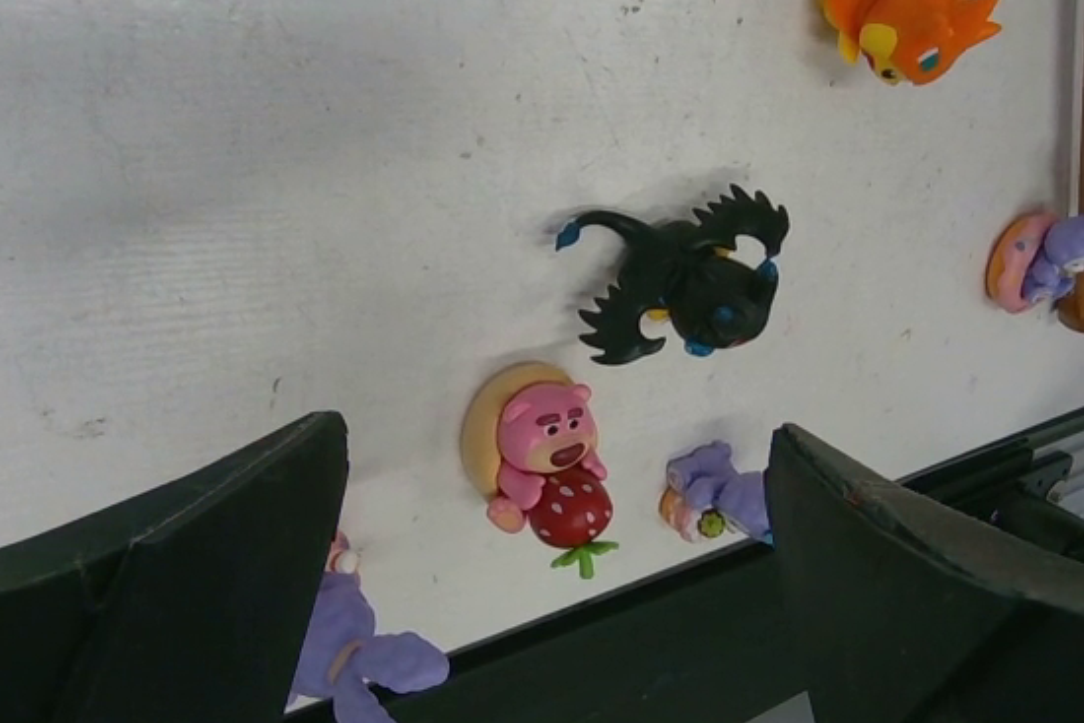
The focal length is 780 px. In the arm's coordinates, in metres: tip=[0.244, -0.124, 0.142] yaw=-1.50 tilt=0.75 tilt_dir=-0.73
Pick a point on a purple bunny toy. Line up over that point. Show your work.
Purple bunny toy: pixel (343, 658)
Spot straight below the gripper: (347, 271)
Error right in the picture ≈ -0.030 m
Error up in the picture ≈ -0.103 m
Picture right, in the arm's axes = (cos(yaw), sin(yaw)) = (cos(-1.50), sin(-1.50)) = (0.071, -0.997)
Picture up, in the arm's axes = (-sin(yaw), cos(yaw)) = (0.997, 0.071)
Move = error right * picture right + error up * picture up = -0.030 * (0.071, -0.997) + (-0.103) * (0.997, 0.071) = (-0.105, 0.023) m
Goal = tip + move = (0.244, -0.124) + (-0.105, 0.023) = (0.139, -0.101) m
Distance to move = sqrt((-0.105)^2 + 0.023^2) = 0.107 m
Lined up before the move (within 0.02 m)? 0.107 >= 0.02, so no
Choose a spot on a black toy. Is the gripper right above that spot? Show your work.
Black toy: pixel (677, 270)
Spot straight below the gripper: (347, 271)
Error right in the picture ≈ 0.113 m
Error up in the picture ≈ -0.011 m
Picture right, in the arm's axes = (cos(yaw), sin(yaw)) = (cos(-1.50), sin(-1.50)) = (0.071, -0.997)
Picture up, in the arm's axes = (-sin(yaw), cos(yaw)) = (0.997, 0.071)
Move = error right * picture right + error up * picture up = 0.113 * (0.071, -0.997) + (-0.011) * (0.997, 0.071) = (-0.003, -0.113) m
Goal = tip + move = (0.244, -0.124) + (-0.003, -0.113) = (0.241, -0.237) m
Distance to move = sqrt((-0.003)^2 + (-0.113)^2) = 0.113 m
Lined up (within 0.02 m)? 0.113 >= 0.02, so no
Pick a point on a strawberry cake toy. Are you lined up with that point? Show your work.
Strawberry cake toy: pixel (529, 432)
Spot straight below the gripper: (347, 271)
Error right in the picture ≈ 0.050 m
Error up in the picture ≈ -0.061 m
Picture right, in the arm's axes = (cos(yaw), sin(yaw)) = (cos(-1.50), sin(-1.50)) = (0.071, -0.997)
Picture up, in the arm's axes = (-sin(yaw), cos(yaw)) = (0.997, 0.071)
Move = error right * picture right + error up * picture up = 0.050 * (0.071, -0.997) + (-0.061) * (0.997, 0.071) = (-0.057, -0.054) m
Goal = tip + move = (0.244, -0.124) + (-0.057, -0.054) = (0.187, -0.178) m
Distance to move = sqrt((-0.057)^2 + (-0.054)^2) = 0.079 m
Lined up (within 0.02 m)? 0.079 >= 0.02, so no
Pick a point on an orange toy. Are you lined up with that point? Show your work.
Orange toy: pixel (913, 22)
Spot straight below the gripper: (347, 271)
Error right in the picture ≈ 0.200 m
Error up in the picture ≈ 0.076 m
Picture right, in the arm's axes = (cos(yaw), sin(yaw)) = (cos(-1.50), sin(-1.50)) = (0.071, -0.997)
Picture up, in the arm's axes = (-sin(yaw), cos(yaw)) = (0.997, 0.071)
Move = error right * picture right + error up * picture up = 0.200 * (0.071, -0.997) + 0.076 * (0.997, 0.071) = (0.090, -0.194) m
Goal = tip + move = (0.244, -0.124) + (0.090, -0.194) = (0.334, -0.318) m
Distance to move = sqrt(0.090^2 + (-0.194)^2) = 0.214 m
Lined up (within 0.02 m)? 0.214 >= 0.02, so no
